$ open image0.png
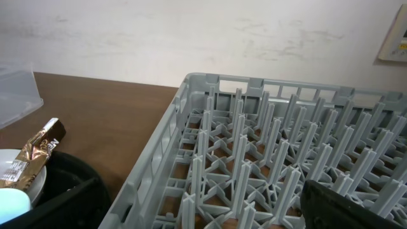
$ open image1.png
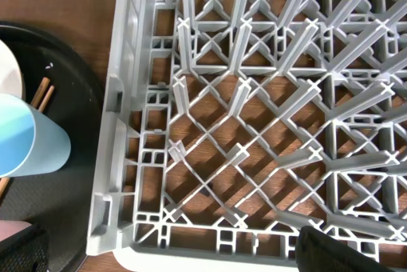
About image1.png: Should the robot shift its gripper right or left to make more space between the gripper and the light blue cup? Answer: Right.
